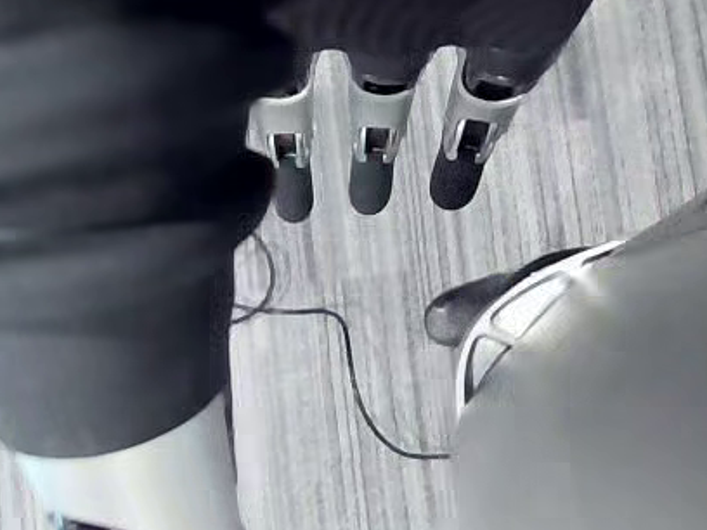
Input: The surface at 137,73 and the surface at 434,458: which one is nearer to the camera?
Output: The surface at 137,73.
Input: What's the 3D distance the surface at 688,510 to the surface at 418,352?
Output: Approx. 54.6 centimetres.
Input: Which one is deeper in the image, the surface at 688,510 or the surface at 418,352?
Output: The surface at 418,352.
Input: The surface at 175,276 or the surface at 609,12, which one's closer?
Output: The surface at 175,276.
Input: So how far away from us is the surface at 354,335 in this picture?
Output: Approx. 69.2 centimetres.
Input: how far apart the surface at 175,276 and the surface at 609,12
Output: Approx. 72.6 centimetres.
